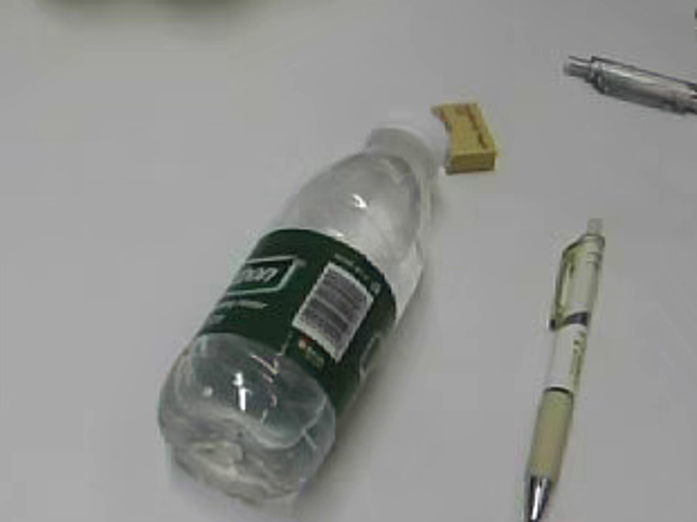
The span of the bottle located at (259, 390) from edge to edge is 5.4 centimetres.
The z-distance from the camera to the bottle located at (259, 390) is 34.9 centimetres.
